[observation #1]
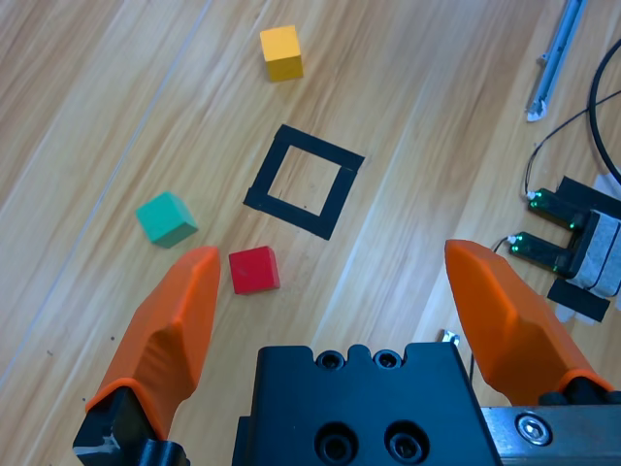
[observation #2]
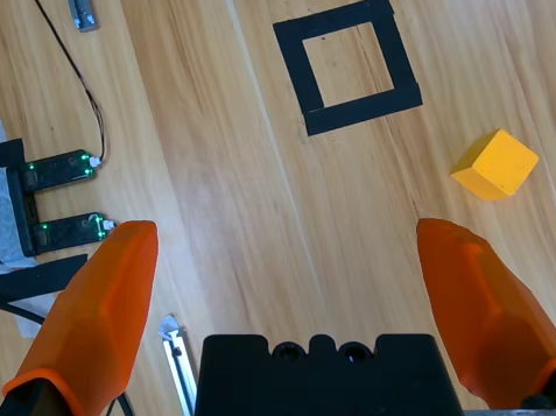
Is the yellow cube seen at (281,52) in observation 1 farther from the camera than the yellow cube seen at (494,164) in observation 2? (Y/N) Y
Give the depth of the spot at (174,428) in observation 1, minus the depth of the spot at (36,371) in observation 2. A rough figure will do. 30 centimetres
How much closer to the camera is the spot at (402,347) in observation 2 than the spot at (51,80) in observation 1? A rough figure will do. 38 centimetres
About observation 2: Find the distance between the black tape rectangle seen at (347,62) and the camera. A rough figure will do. 39 centimetres
